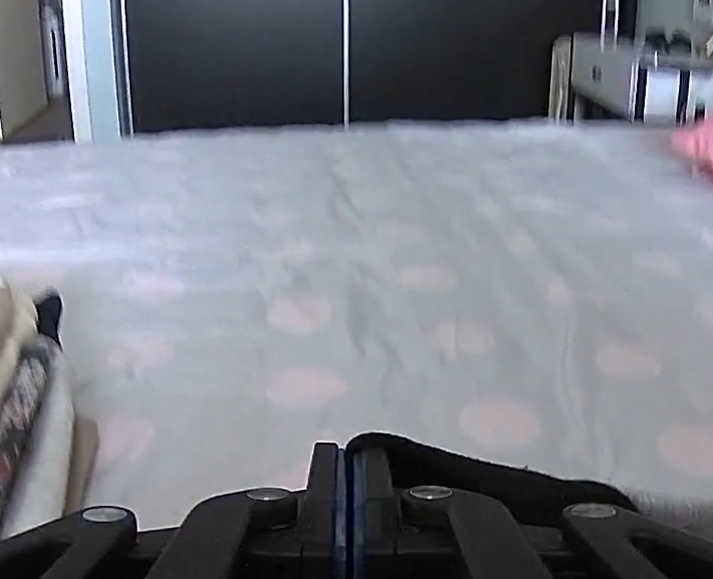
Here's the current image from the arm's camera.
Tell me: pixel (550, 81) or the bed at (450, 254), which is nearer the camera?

bed at (450, 254)

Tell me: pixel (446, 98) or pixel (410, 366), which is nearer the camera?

pixel (410, 366)

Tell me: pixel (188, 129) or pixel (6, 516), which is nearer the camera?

pixel (6, 516)

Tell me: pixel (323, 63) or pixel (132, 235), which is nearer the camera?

pixel (132, 235)

